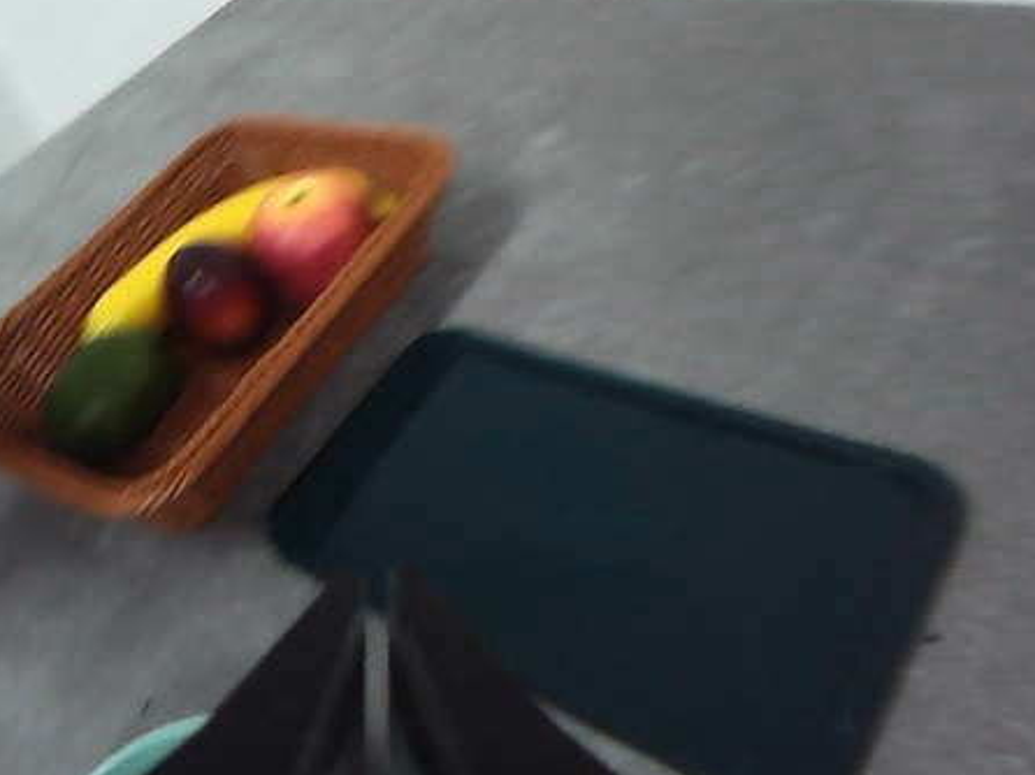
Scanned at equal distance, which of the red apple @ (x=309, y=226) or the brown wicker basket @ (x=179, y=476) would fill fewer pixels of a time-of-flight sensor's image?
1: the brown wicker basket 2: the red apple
2
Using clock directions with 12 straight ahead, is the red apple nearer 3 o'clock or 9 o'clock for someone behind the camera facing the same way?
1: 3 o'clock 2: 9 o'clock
2
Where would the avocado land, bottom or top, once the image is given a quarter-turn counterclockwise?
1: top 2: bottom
2
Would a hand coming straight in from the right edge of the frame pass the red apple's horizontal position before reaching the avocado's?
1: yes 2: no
1
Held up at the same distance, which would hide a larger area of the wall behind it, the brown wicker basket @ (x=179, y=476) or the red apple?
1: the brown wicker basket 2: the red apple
1
